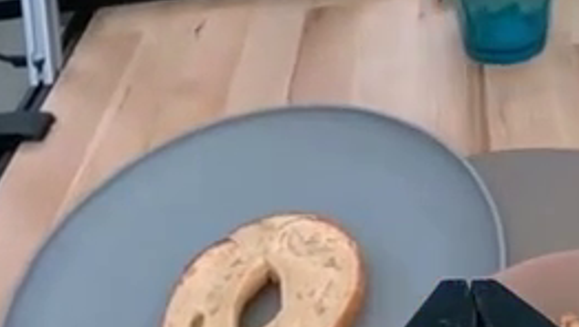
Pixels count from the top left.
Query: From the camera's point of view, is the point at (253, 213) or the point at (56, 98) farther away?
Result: The point at (56, 98)
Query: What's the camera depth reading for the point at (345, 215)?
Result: 408 mm
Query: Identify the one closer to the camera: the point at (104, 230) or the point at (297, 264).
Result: The point at (297, 264)
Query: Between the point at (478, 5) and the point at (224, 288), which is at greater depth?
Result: The point at (478, 5)
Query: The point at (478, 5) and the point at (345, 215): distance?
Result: 177 mm
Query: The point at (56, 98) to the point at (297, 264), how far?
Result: 302 mm
